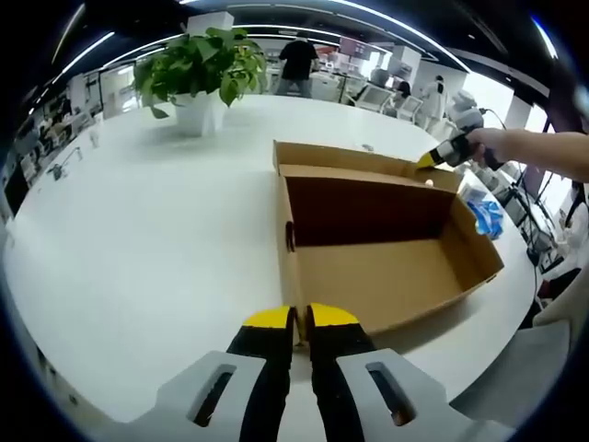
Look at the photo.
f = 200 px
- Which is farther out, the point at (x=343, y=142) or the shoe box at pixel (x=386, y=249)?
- The point at (x=343, y=142)
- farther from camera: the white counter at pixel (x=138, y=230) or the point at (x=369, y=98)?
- The point at (x=369, y=98)
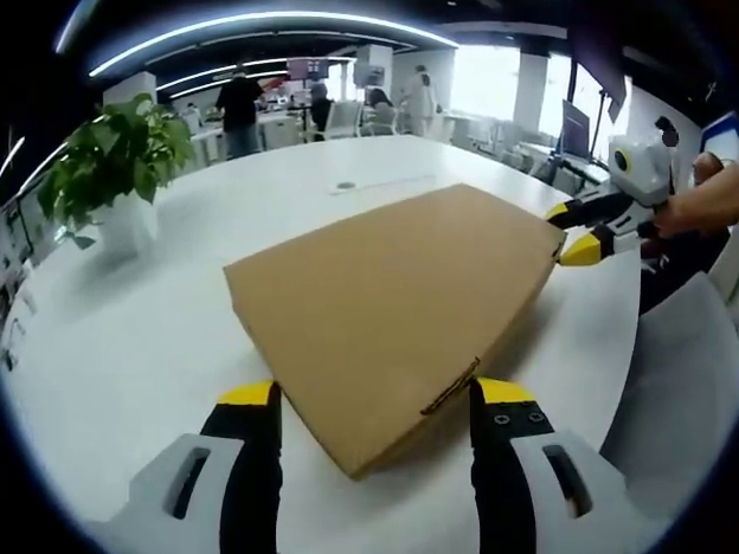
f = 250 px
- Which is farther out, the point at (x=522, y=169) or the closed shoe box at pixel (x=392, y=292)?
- The point at (x=522, y=169)
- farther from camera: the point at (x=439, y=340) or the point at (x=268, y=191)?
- The point at (x=268, y=191)
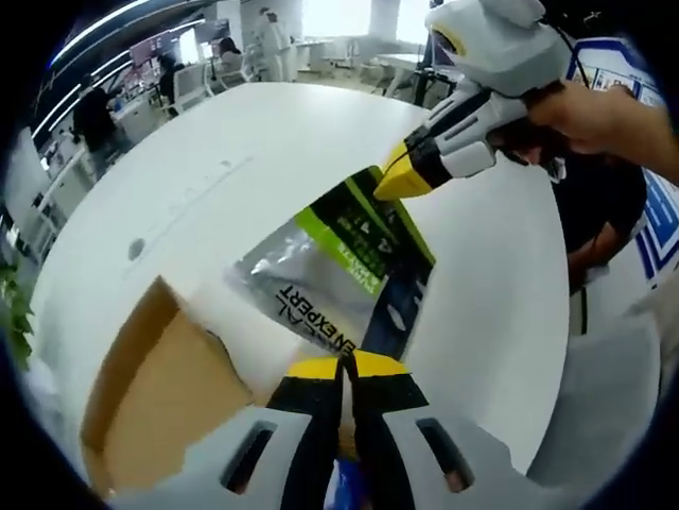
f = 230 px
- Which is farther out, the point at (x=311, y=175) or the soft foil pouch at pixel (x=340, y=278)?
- The point at (x=311, y=175)
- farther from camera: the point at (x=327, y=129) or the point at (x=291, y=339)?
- The point at (x=327, y=129)
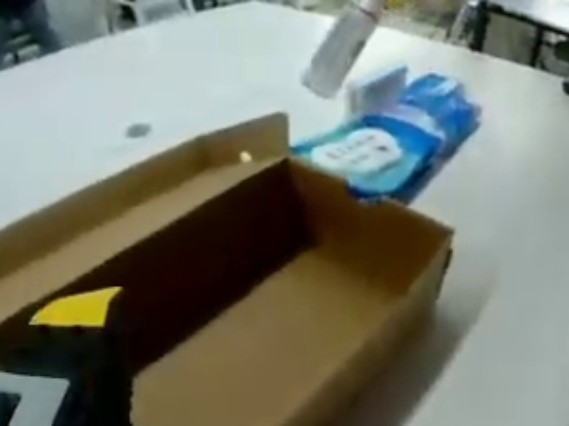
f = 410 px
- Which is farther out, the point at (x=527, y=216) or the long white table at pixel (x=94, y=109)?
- The long white table at pixel (x=94, y=109)
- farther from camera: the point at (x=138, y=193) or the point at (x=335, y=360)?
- The point at (x=138, y=193)
